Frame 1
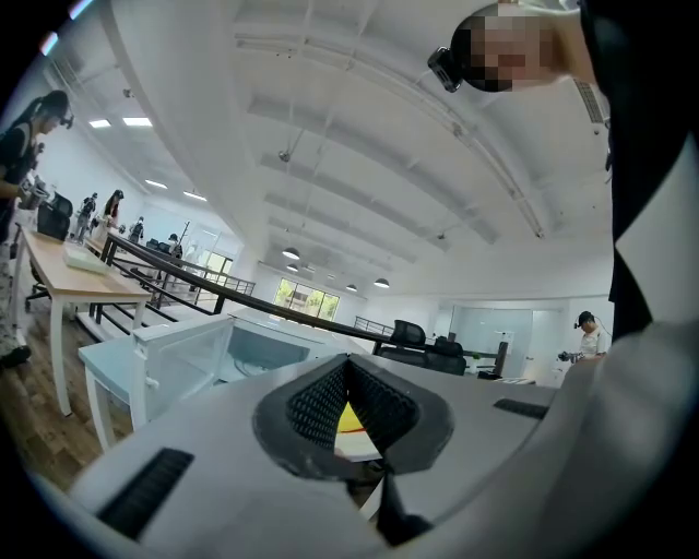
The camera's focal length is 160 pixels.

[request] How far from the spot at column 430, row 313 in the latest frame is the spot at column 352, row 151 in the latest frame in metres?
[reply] approximately 4.7 metres
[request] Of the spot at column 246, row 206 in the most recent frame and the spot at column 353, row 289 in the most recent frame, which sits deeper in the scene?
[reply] the spot at column 353, row 289 in the most recent frame
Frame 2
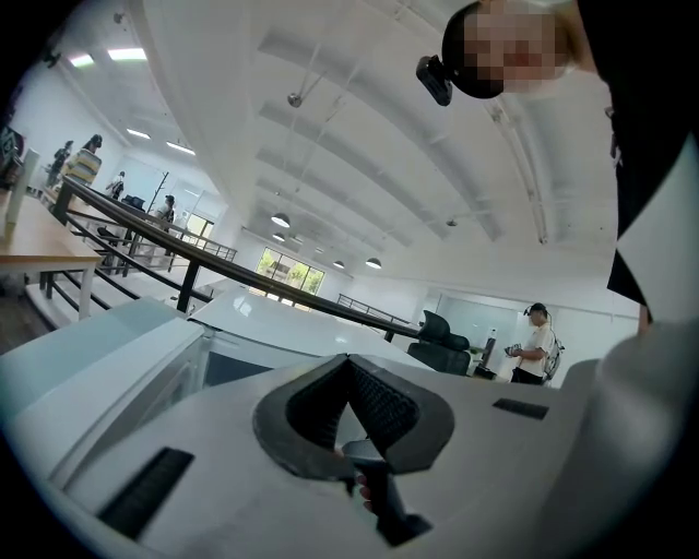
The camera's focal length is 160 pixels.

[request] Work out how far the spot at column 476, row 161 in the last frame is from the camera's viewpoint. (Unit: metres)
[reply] approximately 1.9 metres
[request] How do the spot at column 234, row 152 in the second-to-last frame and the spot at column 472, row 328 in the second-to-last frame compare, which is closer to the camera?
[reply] the spot at column 234, row 152 in the second-to-last frame
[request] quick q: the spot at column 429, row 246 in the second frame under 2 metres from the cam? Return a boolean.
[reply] false
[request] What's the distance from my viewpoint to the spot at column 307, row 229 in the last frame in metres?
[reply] approximately 5.7 metres
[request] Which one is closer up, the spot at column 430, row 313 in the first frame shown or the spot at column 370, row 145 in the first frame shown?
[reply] the spot at column 370, row 145 in the first frame shown
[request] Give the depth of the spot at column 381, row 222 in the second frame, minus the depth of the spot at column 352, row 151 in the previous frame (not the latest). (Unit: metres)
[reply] 2.5 metres
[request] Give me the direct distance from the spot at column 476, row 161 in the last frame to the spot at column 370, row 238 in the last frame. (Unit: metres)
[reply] approximately 4.1 metres
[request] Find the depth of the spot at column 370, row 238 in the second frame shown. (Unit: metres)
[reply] approximately 5.8 metres
